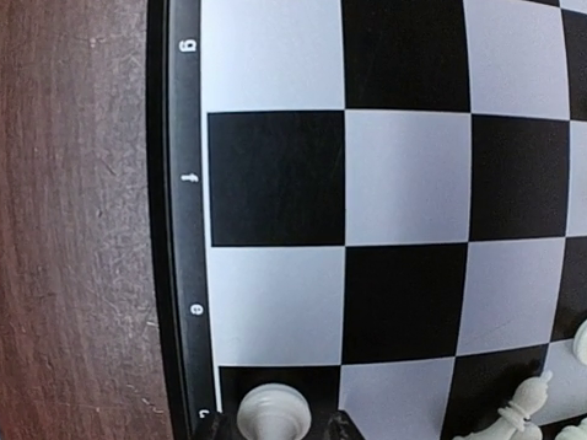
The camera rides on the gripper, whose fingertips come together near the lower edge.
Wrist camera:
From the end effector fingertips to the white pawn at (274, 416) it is 0.3 centimeters.
